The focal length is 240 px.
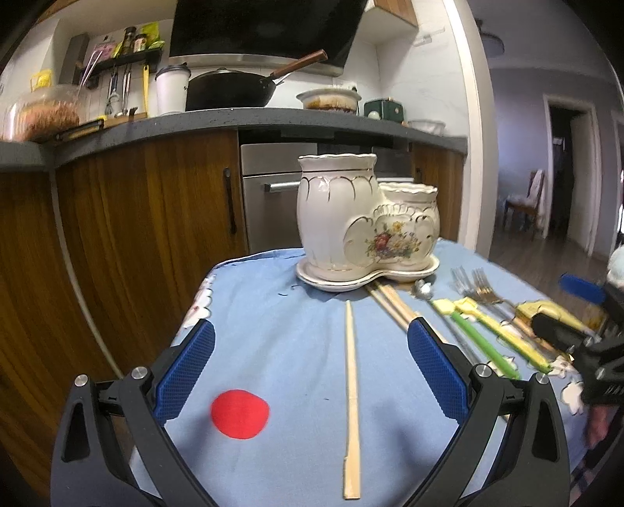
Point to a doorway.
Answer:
(566, 179)

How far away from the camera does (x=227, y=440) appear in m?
0.104

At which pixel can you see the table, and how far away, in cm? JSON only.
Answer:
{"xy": [273, 324], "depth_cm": 21.4}

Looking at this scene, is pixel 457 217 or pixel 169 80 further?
pixel 457 217

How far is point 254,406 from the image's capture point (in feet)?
0.430

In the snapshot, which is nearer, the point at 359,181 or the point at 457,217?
the point at 359,181

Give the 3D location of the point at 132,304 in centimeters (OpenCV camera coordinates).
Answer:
(-43.4, 11.9, 46.3)

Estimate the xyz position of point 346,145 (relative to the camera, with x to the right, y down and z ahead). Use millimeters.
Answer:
(108, -314, 630)

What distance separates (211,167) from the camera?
474 mm

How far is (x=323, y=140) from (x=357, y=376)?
2.020 ft

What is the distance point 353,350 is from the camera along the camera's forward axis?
181mm

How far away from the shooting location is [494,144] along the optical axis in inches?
34.63

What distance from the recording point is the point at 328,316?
0.228 meters

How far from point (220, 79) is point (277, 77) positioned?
16.9 centimetres

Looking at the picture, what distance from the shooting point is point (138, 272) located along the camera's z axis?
1.495 ft

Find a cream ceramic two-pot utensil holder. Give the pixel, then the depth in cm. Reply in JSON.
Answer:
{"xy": [367, 230], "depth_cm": 23.3}

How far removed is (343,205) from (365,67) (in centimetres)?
149.5

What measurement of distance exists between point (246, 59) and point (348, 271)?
1.140 m

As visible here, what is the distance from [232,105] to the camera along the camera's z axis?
24.14 inches
